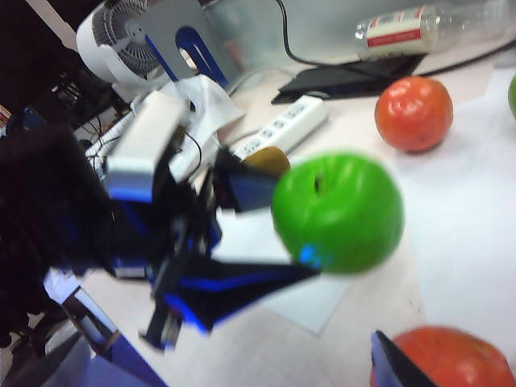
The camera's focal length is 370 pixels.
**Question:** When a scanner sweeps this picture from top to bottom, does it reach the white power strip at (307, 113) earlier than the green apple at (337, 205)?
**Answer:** Yes.

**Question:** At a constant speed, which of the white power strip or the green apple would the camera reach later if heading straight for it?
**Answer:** The white power strip.

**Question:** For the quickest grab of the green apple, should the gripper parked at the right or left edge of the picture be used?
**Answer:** Right.

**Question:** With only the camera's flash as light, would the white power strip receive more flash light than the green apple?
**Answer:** No.

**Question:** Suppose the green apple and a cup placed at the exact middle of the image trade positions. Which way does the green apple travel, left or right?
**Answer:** Left.

